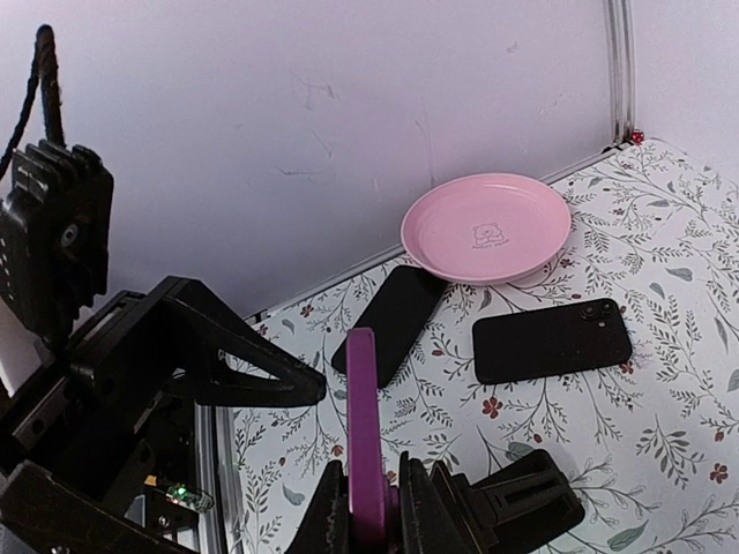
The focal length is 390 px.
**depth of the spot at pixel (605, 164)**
47.8 centimetres

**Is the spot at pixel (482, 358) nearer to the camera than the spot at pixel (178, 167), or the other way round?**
the spot at pixel (482, 358)

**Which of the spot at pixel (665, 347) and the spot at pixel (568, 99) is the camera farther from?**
the spot at pixel (568, 99)

